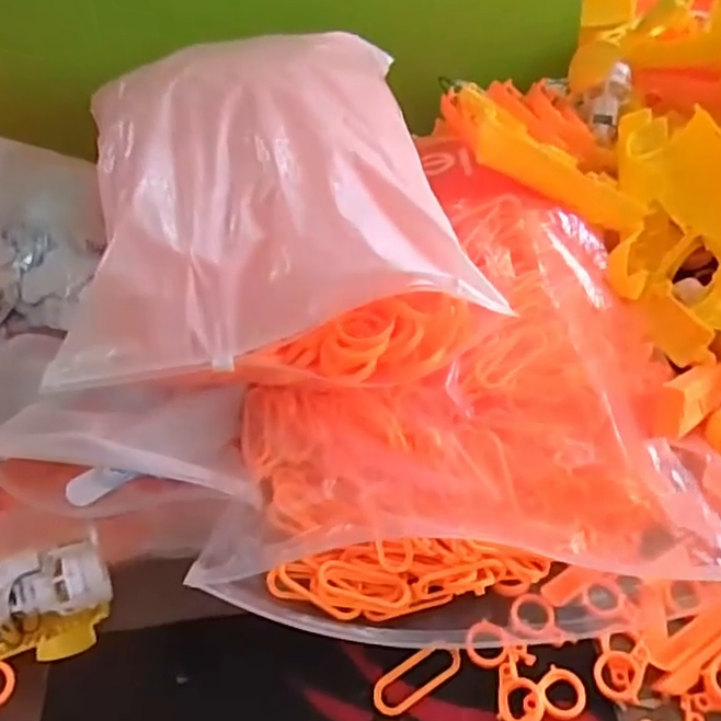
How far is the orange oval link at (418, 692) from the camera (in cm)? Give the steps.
Endpoints: (378, 711), (458, 650)
Physical size ≈ 5.6 cm
Apparent size = √((458 - 378)² + (711 - 650)²) = 101 px
Focal length ≈ 690 px
Distance = focal length × physical size / apparent size = 690 × 5.6 / 101 = 38.3 cm
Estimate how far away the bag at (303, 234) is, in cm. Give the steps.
Endpoints: (78, 306), (510, 306)
Physical size ≈ 26.6 cm
Apparent size = 510 - 78 = 432 px
Distance = focal length × physical size / apparent size = 690 × 26.6 / 432 = 42.5 cm
